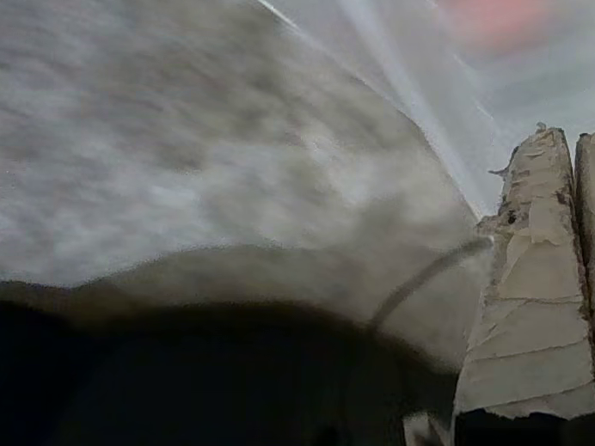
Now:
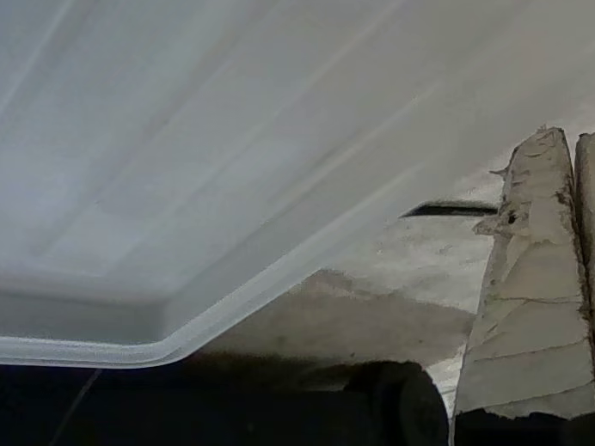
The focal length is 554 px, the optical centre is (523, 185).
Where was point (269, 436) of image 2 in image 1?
[422, 395]
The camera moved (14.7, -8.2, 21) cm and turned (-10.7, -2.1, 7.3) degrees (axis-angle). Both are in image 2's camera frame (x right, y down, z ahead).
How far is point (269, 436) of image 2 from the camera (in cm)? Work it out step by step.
In image 1: (422, 395)
Lens distortion: small
Without the rotation = (422, 395) rotated by (10.7, 2.1, -7.3) degrees = (467, 292)
Shift in x = 467 - 269 = 198 px
Pixels from centre = 467 - 523 = -56 px
Depth = (focal length * move right - pixels from centre * move ahead) / shift = (554 * 14.7 - (-56) * 21) / 198 = (8143.8 - (-1176)) / 198 = 9319.8 / 198 = 47.1 cm
